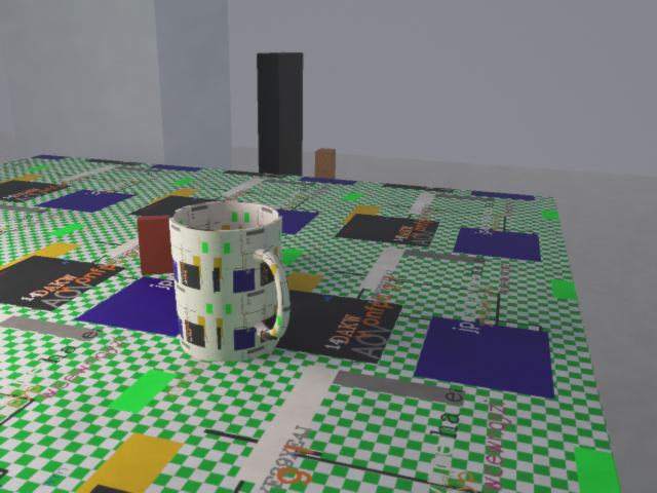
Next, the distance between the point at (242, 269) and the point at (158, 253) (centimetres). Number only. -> 25
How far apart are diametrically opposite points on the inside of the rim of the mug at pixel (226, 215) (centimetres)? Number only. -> 9
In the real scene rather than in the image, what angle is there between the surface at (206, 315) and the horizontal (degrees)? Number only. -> 88
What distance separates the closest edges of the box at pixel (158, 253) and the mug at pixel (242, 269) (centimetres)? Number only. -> 14
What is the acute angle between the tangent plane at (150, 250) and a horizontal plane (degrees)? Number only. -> 90
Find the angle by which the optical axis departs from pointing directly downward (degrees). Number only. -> 71
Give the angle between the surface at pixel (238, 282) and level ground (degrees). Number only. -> 89
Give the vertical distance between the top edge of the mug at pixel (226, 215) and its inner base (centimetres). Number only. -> 11
